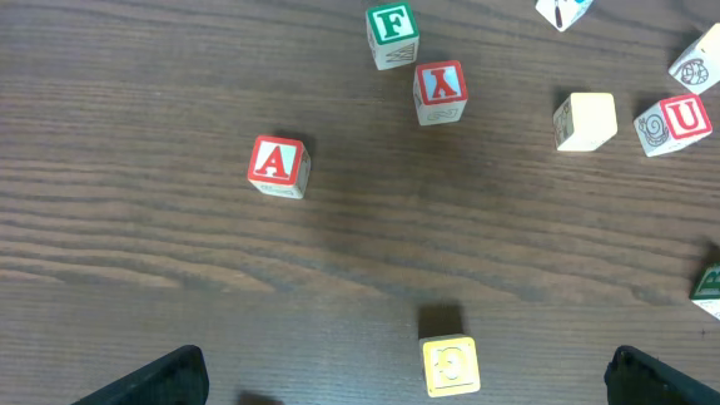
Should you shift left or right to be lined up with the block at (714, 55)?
It's right for the block at (714, 55).
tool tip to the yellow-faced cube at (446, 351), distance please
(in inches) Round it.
6 inches in a straight line.
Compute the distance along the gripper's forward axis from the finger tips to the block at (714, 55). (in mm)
234 millimetres forward.
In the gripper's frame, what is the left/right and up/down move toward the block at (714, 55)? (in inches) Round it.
You'd move 9 inches right and 2 inches up.
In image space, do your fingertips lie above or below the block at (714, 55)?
In the 2D image, the fingertips are below the block at (714, 55).
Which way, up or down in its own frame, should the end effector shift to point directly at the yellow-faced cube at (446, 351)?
Move the gripper down.
